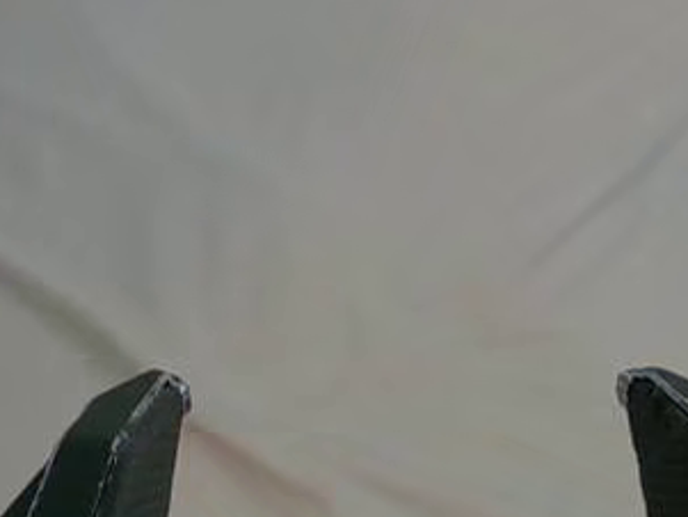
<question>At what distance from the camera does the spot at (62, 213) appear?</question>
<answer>About 587 millimeters.</answer>
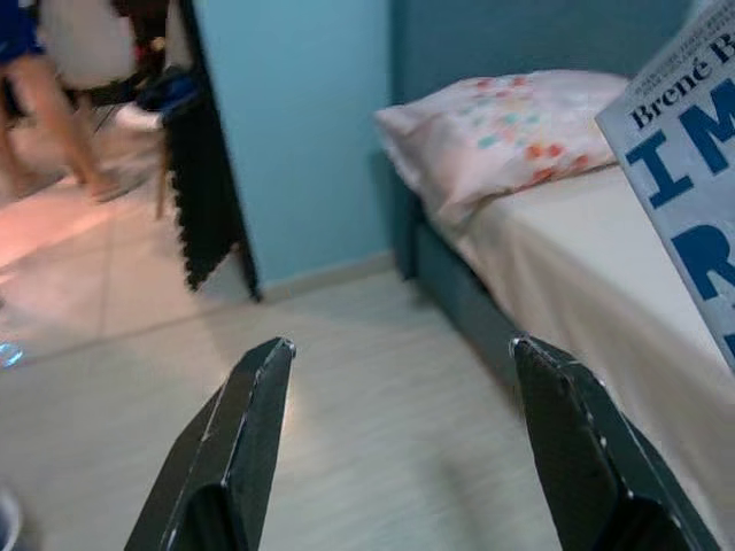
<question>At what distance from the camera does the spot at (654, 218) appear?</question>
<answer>About 262 millimeters.</answer>
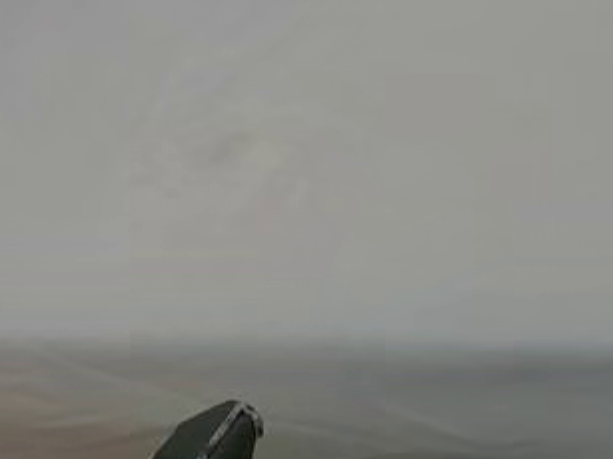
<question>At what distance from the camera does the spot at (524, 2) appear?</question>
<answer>About 401 millimeters.</answer>
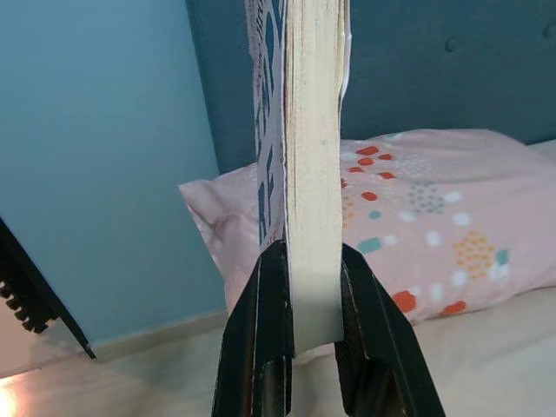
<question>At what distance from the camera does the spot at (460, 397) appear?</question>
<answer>About 388 millimeters.</answer>
